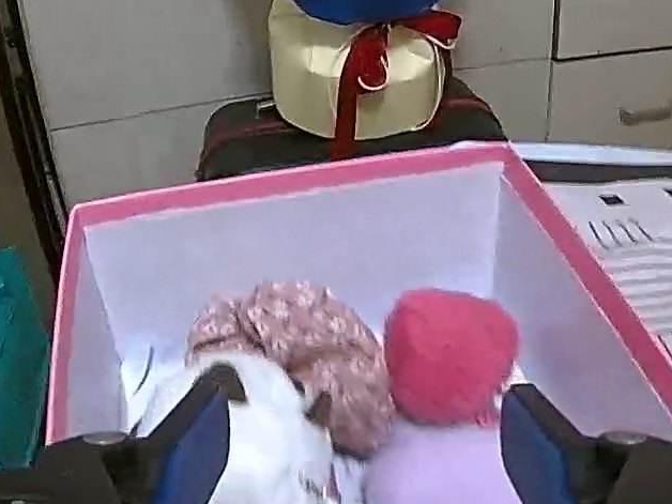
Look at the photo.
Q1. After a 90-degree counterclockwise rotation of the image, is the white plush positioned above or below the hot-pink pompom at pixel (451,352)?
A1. Below.

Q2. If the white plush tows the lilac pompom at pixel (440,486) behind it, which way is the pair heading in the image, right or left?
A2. Left.

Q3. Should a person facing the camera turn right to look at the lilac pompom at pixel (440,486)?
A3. No.

